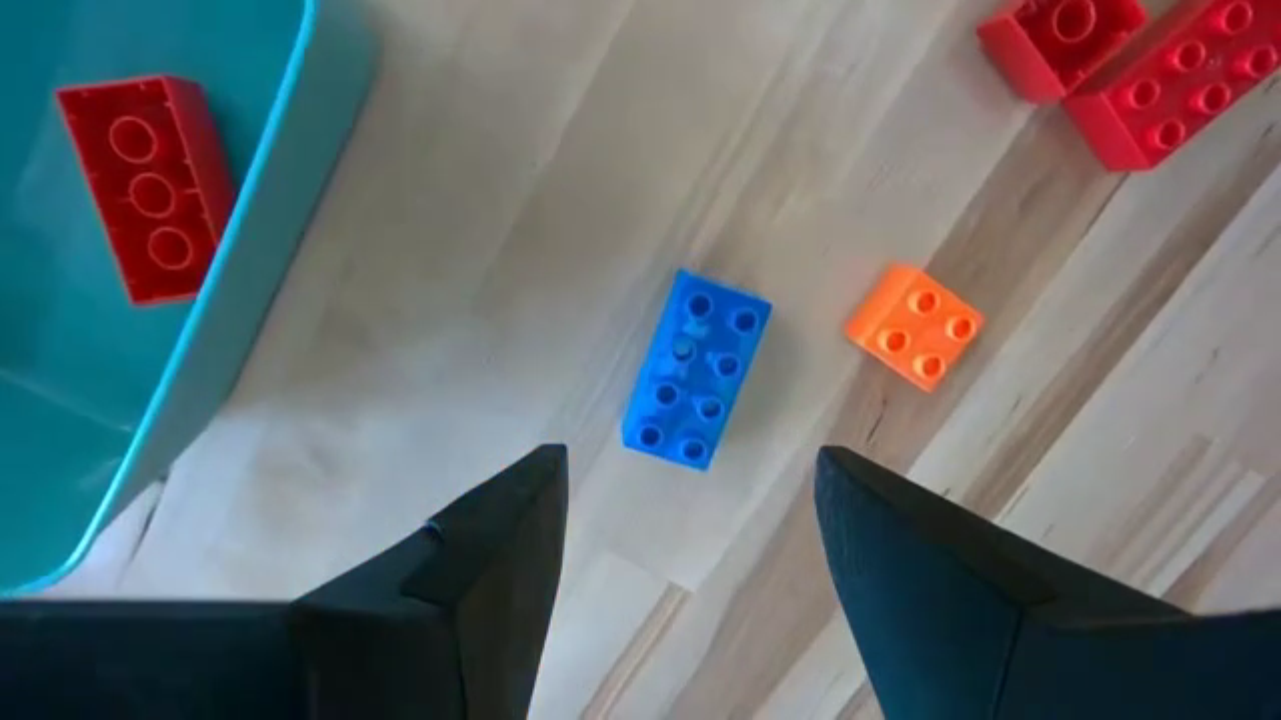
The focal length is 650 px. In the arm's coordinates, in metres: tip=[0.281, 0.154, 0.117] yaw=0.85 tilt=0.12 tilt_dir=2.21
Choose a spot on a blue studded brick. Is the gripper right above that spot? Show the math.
Blue studded brick: pixel (697, 371)
Going straight down, the gripper lands at: (668, 348)
Gap right in the image ~ 0.009 m
Gap up in the image ~ -0.008 m
Image right, in the arm's axes = (cos(yaw), sin(yaw)) = (cos(0.85), sin(0.85)) = (0.660, 0.751)
Image up, in the arm's axes = (-sin(yaw), cos(yaw)) = (-0.751, 0.660)
Move = gap right * image right + gap up * image up = 0.009 * (0.660, 0.751) + (-0.008) * (-0.751, 0.660) = (0.012, 0.001) m
Target = tip + move = (0.281, 0.154) + (0.012, 0.001) = (0.293, 0.155) m
Length of the move = sqrt(0.012**2 + 0.001**2) = 0.012 m
Lined up (within 0.02 m)? 0.012 < 0.02, so yes
